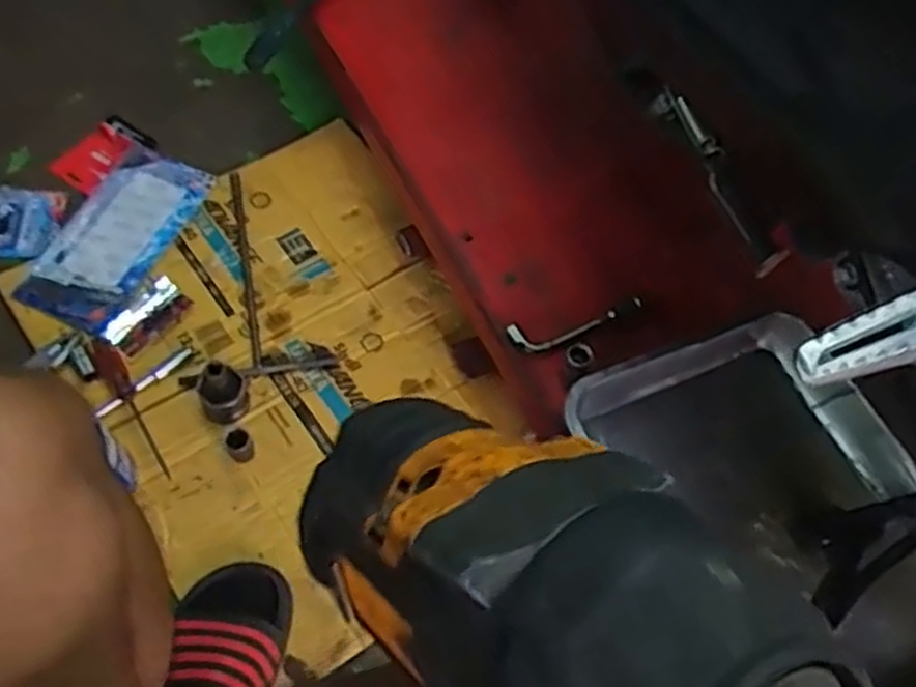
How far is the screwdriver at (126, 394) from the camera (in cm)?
92.6
